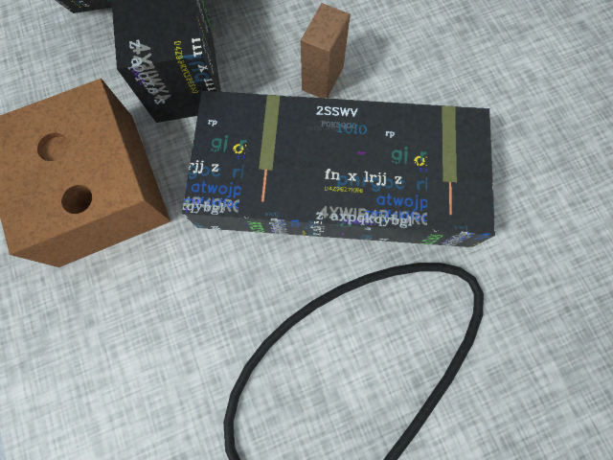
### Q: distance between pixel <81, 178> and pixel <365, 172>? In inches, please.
6.7 in

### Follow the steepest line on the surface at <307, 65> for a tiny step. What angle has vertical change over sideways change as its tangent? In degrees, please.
90°

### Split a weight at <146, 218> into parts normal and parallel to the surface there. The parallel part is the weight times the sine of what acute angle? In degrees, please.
90°

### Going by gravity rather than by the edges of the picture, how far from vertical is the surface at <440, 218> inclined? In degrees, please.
90°

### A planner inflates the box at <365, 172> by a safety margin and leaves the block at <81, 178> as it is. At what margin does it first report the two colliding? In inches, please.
0.8 in

